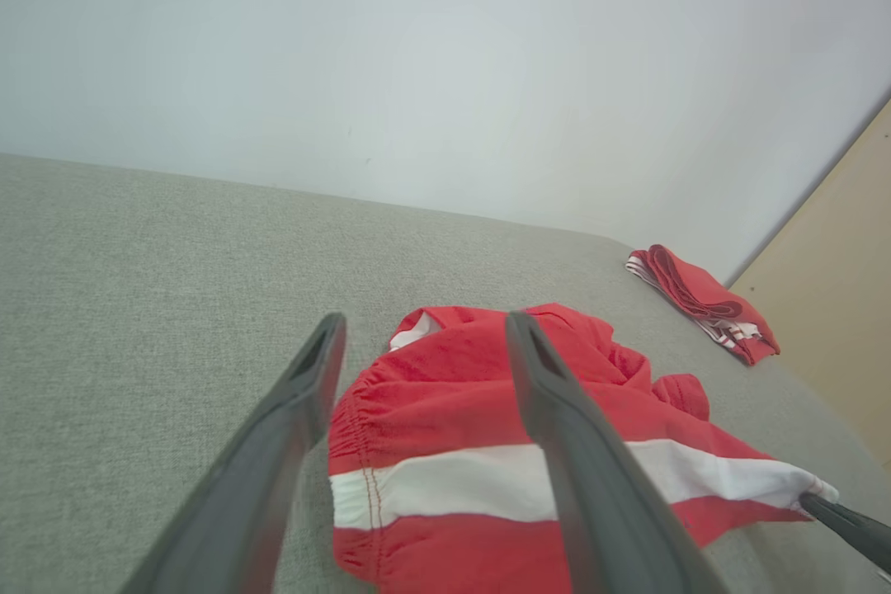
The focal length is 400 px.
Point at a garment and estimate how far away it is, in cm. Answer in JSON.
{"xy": [723, 314], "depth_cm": 45.6}
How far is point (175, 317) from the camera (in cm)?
21.5
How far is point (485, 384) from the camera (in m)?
0.185
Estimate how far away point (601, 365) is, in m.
0.232
